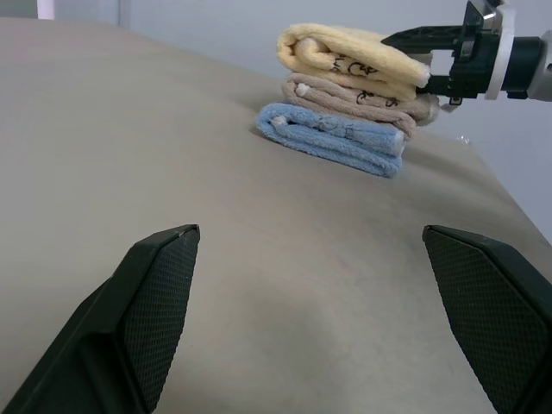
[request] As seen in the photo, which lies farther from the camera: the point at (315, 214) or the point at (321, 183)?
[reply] The point at (321, 183).
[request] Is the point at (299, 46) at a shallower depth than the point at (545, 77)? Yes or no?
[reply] No.
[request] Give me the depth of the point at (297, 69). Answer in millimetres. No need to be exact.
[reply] 375mm.
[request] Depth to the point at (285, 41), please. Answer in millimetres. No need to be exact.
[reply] 377mm.
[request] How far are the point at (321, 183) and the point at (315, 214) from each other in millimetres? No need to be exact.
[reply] 63mm.
